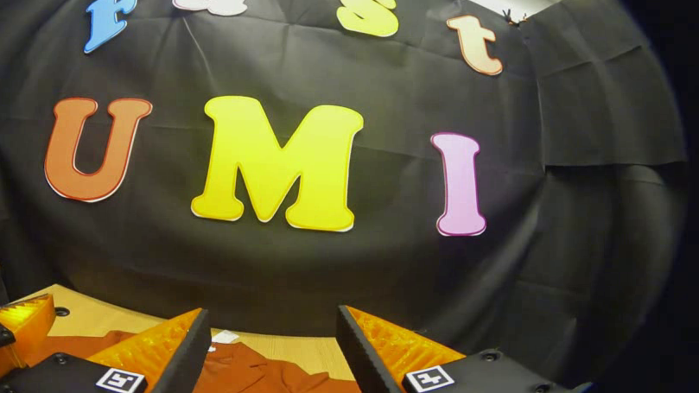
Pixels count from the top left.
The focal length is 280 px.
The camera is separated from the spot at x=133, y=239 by 48.4 cm.
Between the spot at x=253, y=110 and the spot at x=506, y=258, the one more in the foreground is the spot at x=253, y=110.
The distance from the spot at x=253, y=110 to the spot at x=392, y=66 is 44.1 cm.
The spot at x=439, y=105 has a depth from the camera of 76.7 cm.
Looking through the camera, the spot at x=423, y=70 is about 77.3 cm away.
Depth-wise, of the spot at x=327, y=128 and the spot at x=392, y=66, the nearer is the spot at x=327, y=128.
